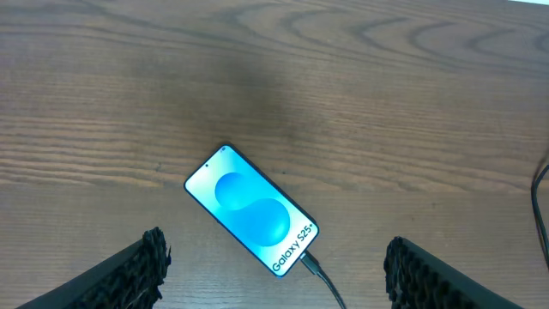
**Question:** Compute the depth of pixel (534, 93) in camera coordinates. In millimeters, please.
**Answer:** 447 millimeters

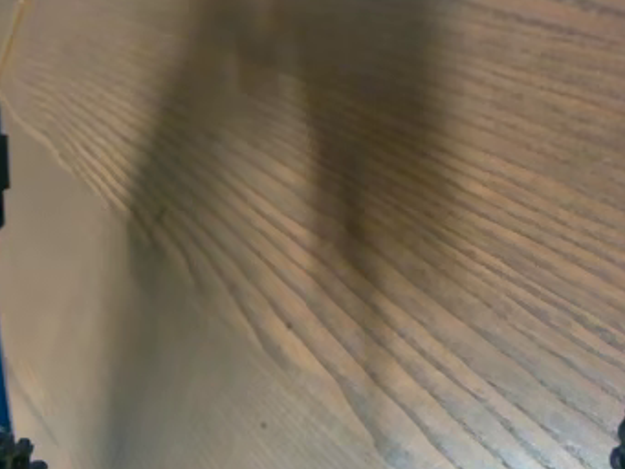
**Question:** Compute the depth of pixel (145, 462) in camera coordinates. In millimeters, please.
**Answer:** 371 millimeters

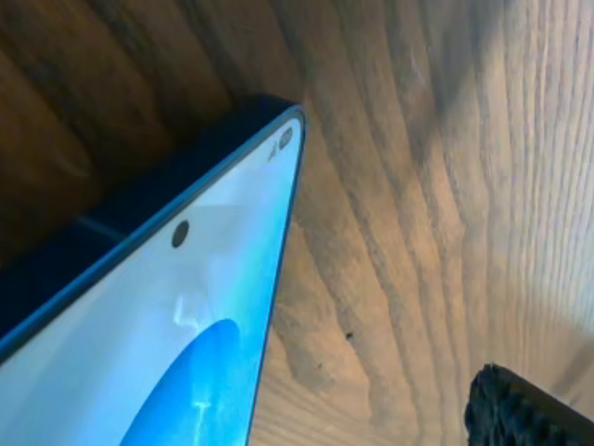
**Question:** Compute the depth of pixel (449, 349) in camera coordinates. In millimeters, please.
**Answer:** 235 millimeters

